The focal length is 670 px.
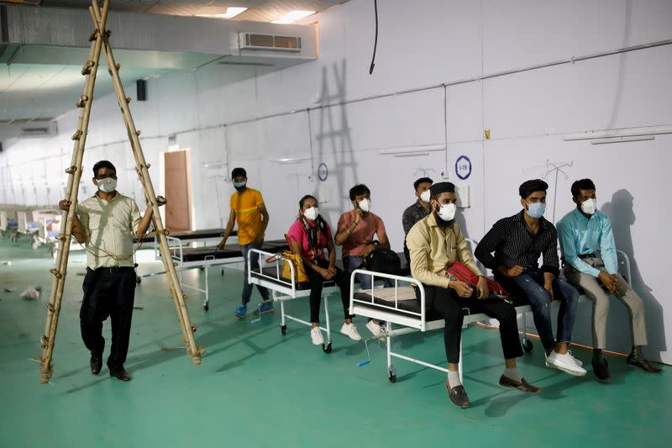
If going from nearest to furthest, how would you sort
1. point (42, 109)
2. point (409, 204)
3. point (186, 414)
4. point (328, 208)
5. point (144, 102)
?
1. point (186, 414)
2. point (409, 204)
3. point (328, 208)
4. point (144, 102)
5. point (42, 109)

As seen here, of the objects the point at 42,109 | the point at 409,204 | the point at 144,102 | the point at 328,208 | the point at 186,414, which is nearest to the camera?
the point at 186,414

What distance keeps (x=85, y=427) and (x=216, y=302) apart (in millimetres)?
4226

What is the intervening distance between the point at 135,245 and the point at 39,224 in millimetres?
4738

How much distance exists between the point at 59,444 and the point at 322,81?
596cm

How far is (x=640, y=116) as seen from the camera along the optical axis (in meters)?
5.39

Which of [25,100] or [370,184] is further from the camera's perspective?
[25,100]

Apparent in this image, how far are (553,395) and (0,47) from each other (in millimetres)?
6470

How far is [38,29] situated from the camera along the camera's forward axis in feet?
23.1

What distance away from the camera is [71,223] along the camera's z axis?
5.04 meters

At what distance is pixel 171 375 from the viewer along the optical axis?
218 inches

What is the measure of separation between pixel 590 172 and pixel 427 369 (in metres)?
2.21

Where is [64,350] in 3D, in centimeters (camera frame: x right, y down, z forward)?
(-259, 120, 641)

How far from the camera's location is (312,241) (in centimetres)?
636

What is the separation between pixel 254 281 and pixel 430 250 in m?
2.48

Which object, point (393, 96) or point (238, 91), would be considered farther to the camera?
point (238, 91)

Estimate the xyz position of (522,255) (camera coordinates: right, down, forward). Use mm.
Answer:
(1476, 246, 5324)

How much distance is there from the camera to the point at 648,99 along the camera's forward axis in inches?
210

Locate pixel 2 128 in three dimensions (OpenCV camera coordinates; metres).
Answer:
(-10.29, -2.96, 20.75)

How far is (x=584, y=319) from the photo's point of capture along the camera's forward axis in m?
6.04

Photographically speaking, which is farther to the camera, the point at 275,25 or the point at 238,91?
the point at 238,91

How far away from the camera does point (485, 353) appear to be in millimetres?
5898

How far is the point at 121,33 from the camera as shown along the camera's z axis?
7578 millimetres
